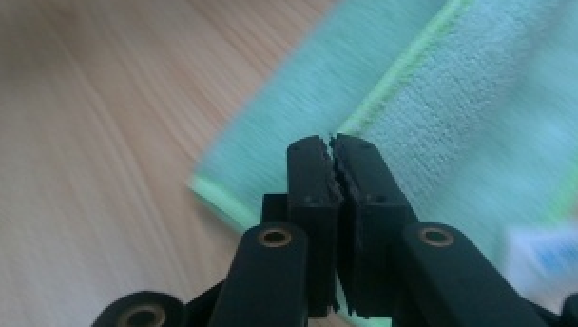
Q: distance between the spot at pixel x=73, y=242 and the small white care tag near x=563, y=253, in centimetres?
18.0 centimetres
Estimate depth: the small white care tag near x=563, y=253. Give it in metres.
0.135 metres
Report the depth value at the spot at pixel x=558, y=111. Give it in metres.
0.157 metres
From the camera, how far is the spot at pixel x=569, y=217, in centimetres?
14.0 centimetres
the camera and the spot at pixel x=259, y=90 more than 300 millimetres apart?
no
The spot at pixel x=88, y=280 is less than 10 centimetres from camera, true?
no
